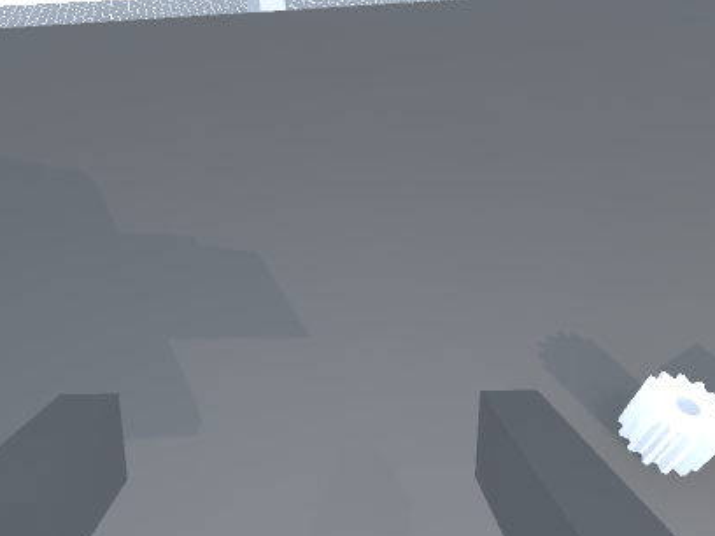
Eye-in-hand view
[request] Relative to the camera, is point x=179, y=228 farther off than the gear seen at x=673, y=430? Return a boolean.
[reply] True
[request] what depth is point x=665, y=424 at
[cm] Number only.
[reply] 16.7
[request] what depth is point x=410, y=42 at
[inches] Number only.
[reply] 20.5
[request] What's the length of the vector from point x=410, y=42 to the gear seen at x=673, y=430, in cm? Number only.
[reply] 46.1
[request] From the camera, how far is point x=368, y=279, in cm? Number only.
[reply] 24.1
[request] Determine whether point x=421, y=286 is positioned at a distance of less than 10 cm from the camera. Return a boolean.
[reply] False
